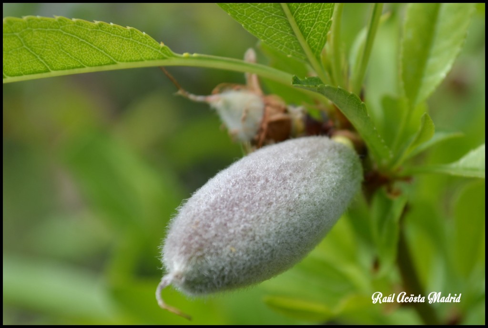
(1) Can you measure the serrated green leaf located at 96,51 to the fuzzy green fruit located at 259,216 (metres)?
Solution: 0.029 m.
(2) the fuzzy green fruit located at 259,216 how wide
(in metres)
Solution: 0.013 m.
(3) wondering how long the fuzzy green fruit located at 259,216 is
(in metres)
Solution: 0.028 m.
